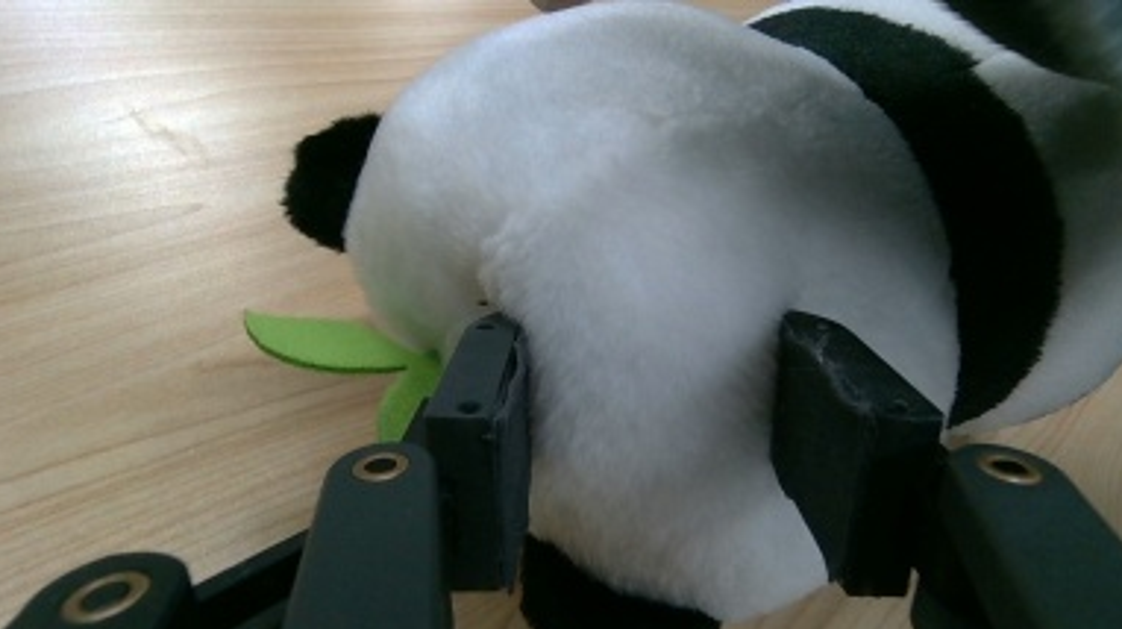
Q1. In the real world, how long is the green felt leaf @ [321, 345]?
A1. 4 centimetres.

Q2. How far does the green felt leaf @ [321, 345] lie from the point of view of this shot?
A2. 13 centimetres.

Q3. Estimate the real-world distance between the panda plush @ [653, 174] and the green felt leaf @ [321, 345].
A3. 8 centimetres.

